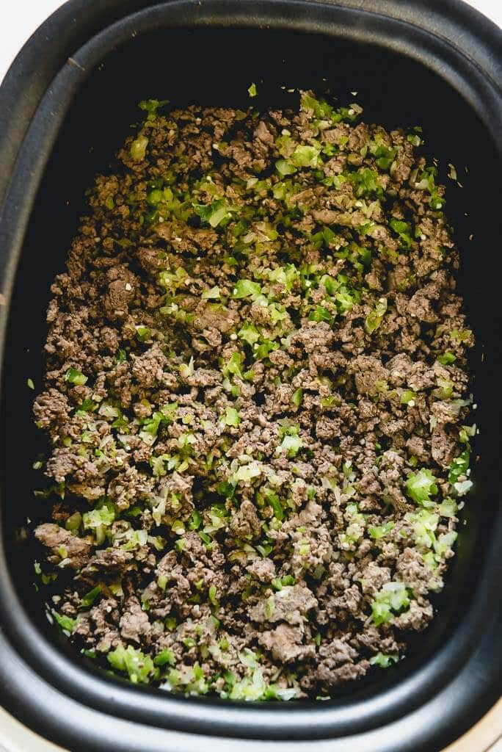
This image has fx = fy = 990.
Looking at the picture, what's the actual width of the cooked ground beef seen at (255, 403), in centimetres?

Roughly 18.3 centimetres

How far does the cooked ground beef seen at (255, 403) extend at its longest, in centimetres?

Roughly 26.0 centimetres

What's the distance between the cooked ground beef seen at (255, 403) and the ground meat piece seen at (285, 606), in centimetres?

Roughly 8.8 centimetres

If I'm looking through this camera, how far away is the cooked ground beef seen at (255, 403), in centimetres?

Roughly 43.2 centimetres

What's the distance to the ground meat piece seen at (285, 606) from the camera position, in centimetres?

Roughly 40.4 centimetres

